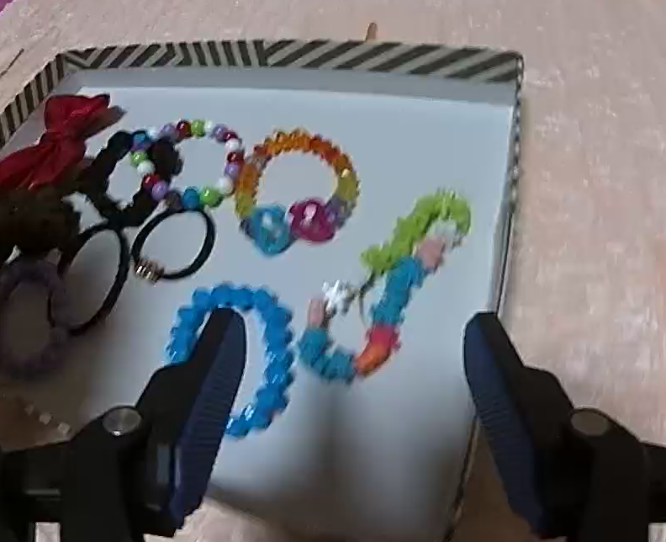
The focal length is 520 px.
- Which is closer to where the photo was taken from, the point at 630,302 or the point at 42,376?
= point at 630,302
- is the red bow located at 57,140 nearer to camera compared to the point at 155,461
Return a boolean.
= false
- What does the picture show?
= A shallow box with a striped rim holds colorful beaded bracelets, dark hair ties and a red bow, with two black gripper fingers in the foreground.
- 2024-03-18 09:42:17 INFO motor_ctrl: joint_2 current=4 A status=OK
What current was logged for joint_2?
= The logged current for joint_2 was 4 A.
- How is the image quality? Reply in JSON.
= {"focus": "slightly soft", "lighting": "dim, with shadows", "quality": "low"}
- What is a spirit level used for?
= A spirit level is used to check whether a surface is perfectly horizontal or vertical.
